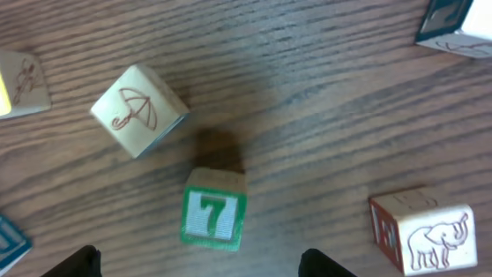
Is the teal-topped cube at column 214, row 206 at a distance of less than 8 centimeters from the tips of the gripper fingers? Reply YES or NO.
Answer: YES
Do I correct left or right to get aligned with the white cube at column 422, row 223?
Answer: right
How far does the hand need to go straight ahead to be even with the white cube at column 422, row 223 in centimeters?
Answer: 3.1
